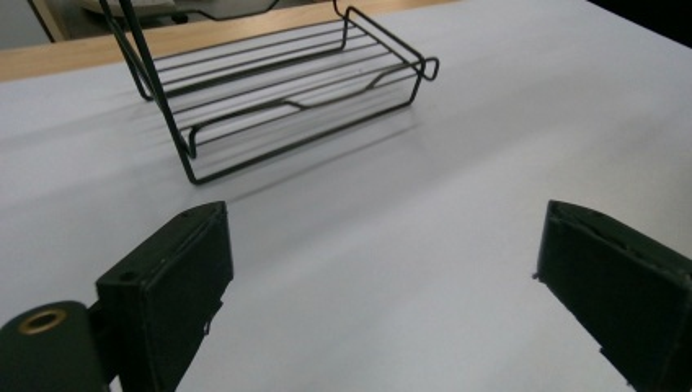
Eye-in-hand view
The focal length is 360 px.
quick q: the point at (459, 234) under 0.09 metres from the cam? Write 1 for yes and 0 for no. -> 0
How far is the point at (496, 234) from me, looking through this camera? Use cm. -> The camera is 23.5 centimetres from the point at (496, 234).
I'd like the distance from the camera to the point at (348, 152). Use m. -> About 0.271 metres from the camera.
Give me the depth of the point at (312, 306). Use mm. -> Somewhere near 190 millimetres.
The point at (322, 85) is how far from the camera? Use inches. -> I'd estimate 12.7 inches.
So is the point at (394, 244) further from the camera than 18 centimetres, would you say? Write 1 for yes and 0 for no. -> 1
